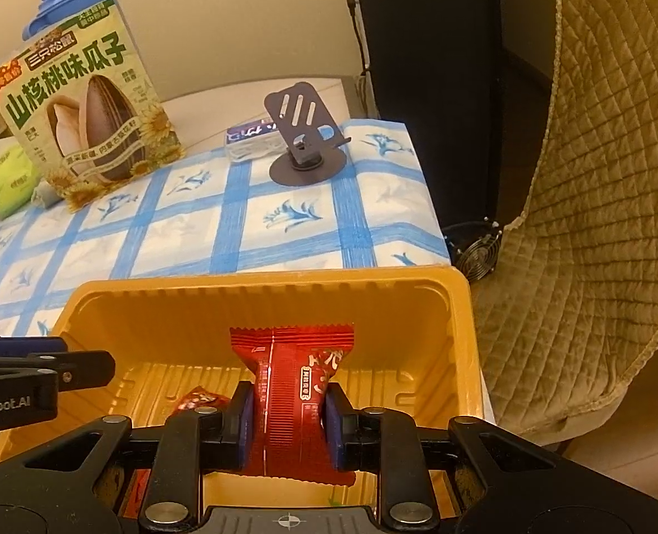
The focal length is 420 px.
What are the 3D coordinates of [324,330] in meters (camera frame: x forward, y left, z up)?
(0.151, 0.001, -0.023)

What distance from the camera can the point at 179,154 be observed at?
0.552 m

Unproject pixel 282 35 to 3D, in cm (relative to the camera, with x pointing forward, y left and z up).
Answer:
(101.2, 11.1, 63.5)

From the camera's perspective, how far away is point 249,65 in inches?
42.00

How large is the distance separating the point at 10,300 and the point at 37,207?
253 millimetres

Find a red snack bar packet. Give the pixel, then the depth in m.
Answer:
(292, 386), 0.133 m

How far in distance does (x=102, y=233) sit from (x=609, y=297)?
75.1cm

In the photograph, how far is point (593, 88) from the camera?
497 mm

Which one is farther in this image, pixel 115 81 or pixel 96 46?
pixel 115 81

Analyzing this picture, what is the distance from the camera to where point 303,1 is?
949mm

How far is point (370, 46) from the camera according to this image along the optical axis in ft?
2.495

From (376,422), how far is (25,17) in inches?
56.86

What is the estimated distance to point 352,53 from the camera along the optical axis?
1.059 metres

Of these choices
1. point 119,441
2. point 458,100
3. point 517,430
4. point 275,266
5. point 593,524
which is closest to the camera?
point 593,524

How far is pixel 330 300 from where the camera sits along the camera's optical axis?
0.243m

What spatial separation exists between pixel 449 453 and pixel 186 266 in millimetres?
330

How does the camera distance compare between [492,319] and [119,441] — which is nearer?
[119,441]

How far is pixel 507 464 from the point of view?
75 mm
